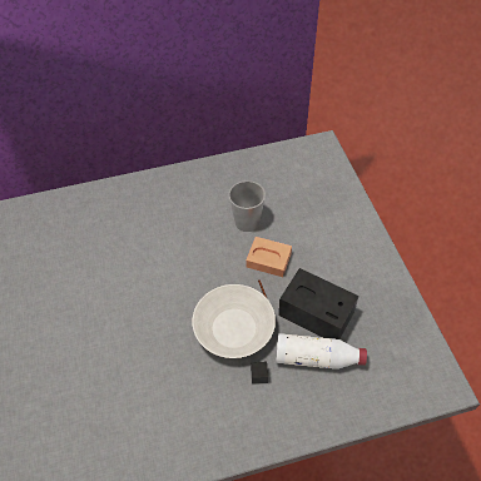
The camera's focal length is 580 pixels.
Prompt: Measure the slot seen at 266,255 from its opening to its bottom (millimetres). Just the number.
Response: 9

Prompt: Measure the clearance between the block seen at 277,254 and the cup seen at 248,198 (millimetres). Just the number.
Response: 30

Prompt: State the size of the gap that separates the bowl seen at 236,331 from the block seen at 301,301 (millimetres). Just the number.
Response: 14

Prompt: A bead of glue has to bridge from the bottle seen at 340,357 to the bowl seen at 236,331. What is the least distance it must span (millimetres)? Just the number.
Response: 10

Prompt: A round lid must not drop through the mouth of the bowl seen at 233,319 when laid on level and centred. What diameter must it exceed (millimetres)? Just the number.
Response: 149

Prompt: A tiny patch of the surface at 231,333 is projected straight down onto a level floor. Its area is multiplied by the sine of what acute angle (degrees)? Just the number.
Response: 90

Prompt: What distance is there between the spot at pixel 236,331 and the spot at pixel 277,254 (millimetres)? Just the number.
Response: 188

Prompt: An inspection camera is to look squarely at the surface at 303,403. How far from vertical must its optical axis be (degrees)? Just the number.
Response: 0

